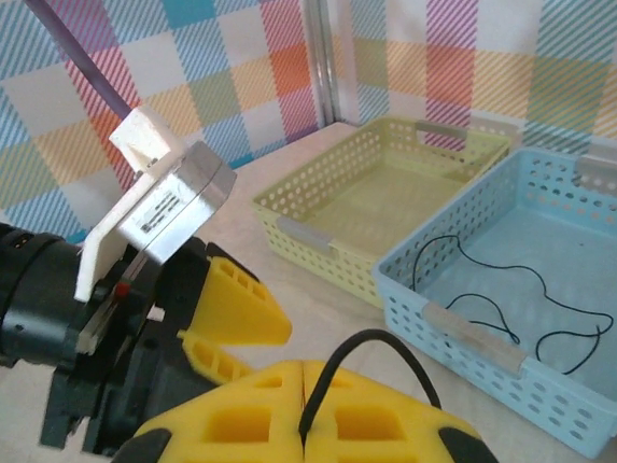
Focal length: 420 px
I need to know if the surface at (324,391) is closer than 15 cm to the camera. Yes.
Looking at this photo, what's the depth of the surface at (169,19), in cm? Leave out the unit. 66.8
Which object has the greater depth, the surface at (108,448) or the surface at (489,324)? surface at (489,324)
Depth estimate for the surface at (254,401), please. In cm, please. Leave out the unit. 7.3
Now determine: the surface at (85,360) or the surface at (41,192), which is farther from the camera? surface at (41,192)
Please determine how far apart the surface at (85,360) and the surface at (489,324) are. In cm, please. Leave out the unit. 36.9
